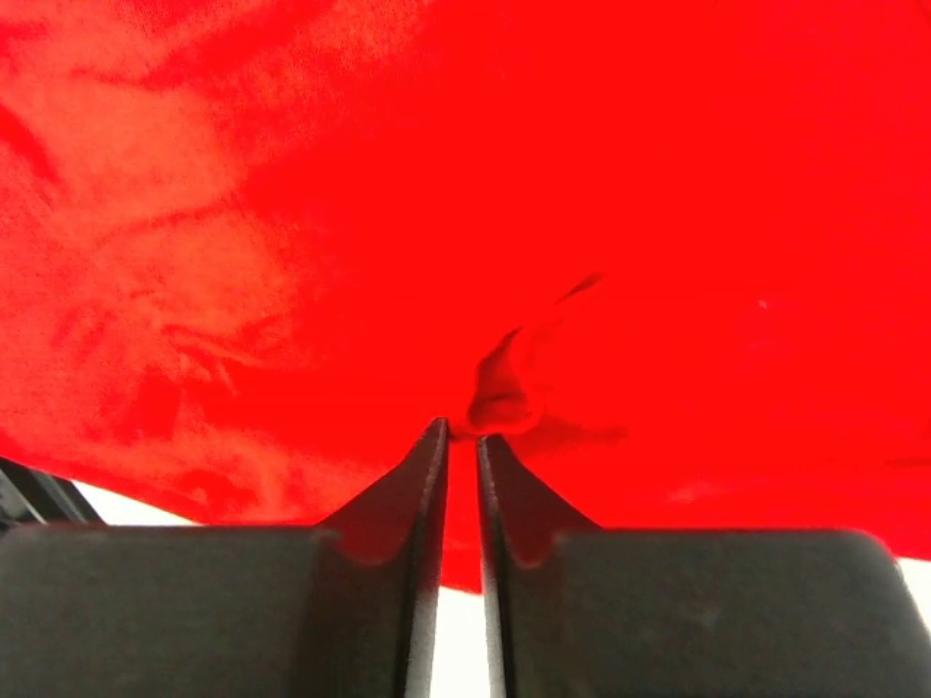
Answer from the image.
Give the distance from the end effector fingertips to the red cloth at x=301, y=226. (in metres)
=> 0.078 m
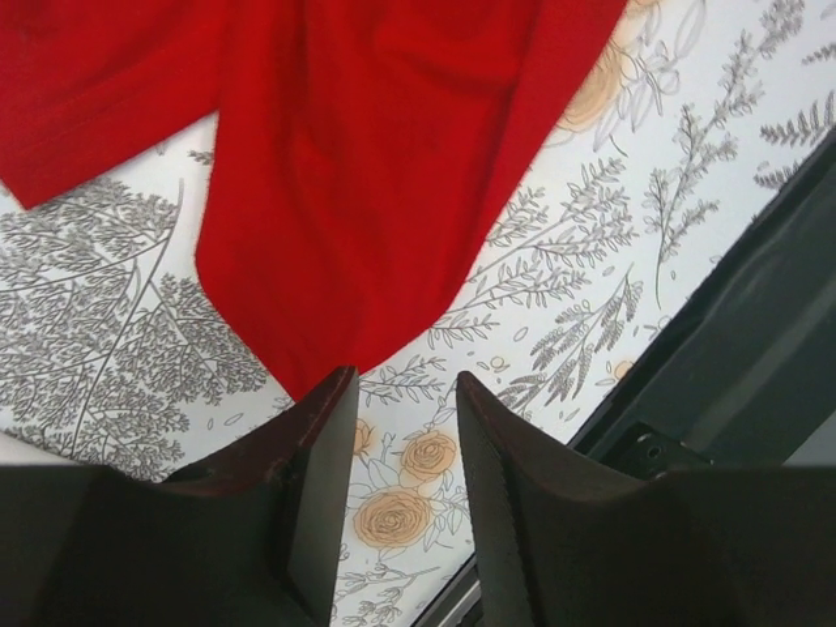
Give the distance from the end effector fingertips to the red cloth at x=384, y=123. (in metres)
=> 0.093 m
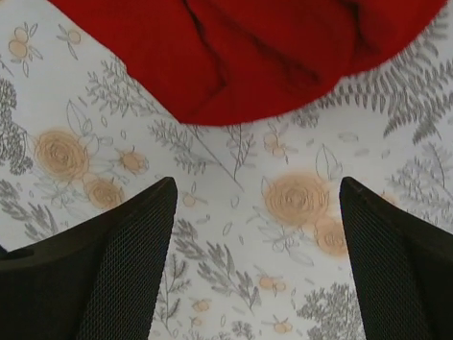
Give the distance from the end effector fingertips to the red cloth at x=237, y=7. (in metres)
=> 0.082 m
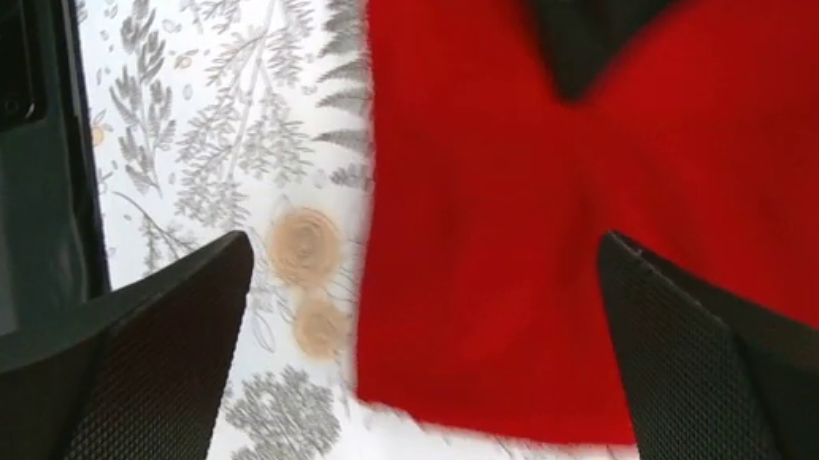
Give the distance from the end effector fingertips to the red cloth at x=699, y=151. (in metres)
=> 0.156 m
